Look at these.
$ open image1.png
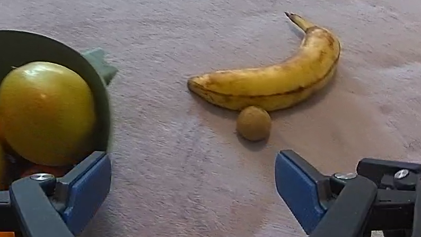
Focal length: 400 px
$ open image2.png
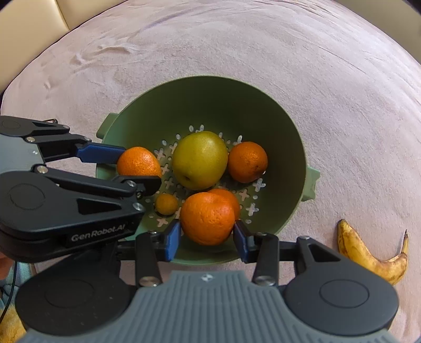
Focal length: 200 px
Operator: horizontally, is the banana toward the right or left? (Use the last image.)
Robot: right
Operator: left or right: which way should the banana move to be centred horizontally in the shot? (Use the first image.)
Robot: left
